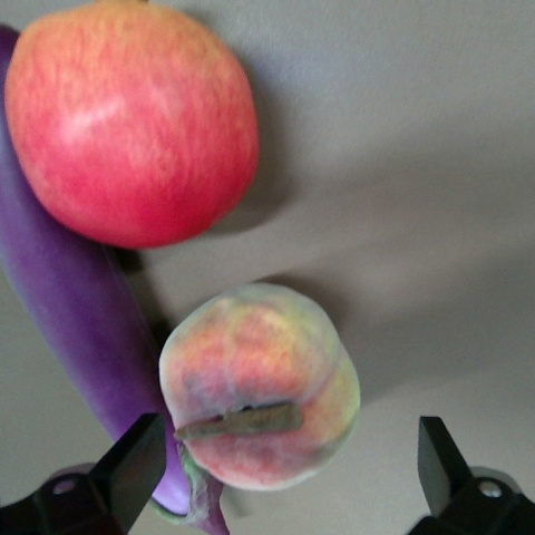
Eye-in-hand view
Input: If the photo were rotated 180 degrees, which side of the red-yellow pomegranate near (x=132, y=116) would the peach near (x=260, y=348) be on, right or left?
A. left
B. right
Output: A
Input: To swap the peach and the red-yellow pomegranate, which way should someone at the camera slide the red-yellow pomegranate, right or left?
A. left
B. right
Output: B
